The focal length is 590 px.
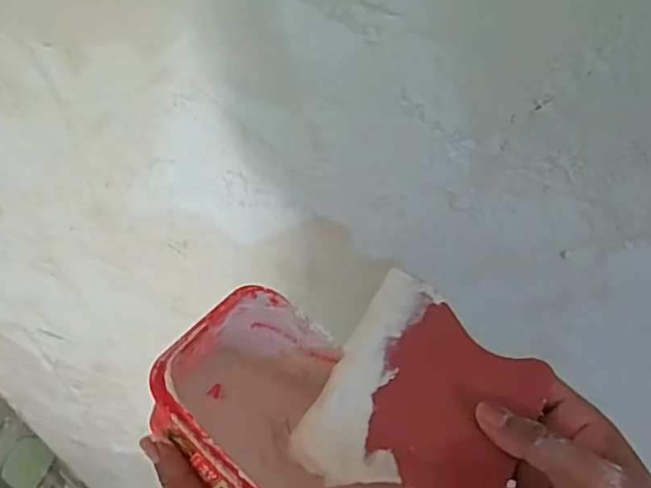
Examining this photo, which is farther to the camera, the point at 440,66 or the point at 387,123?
the point at 387,123

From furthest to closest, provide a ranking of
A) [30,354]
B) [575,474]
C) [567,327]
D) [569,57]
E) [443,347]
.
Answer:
[30,354] → [567,327] → [443,347] → [569,57] → [575,474]

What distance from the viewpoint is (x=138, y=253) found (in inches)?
22.39

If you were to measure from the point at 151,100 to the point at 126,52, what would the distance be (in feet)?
0.125

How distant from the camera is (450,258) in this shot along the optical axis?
44.4 centimetres

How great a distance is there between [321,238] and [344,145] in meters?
0.104

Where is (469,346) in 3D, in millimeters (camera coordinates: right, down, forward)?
(82, 58, 332)

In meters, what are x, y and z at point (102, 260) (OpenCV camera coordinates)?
(-0.226, 0.017, 0.592)

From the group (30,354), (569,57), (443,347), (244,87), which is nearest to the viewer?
(569,57)

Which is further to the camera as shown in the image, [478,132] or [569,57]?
[478,132]

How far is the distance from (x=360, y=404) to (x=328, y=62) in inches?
7.78

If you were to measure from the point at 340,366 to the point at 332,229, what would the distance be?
14.5cm

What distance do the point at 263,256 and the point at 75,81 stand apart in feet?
0.660

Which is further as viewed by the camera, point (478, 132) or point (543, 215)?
point (543, 215)

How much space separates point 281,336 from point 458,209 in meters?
0.149

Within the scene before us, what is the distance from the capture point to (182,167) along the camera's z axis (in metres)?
0.454

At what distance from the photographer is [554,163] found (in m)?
0.357

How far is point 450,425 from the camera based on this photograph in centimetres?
31.9

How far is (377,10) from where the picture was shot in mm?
310

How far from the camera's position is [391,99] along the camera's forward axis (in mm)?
351

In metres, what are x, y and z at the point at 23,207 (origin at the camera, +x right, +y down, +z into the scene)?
(-0.295, -0.035, 0.570)

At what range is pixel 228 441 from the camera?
0.372 metres

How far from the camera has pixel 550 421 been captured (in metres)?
0.315
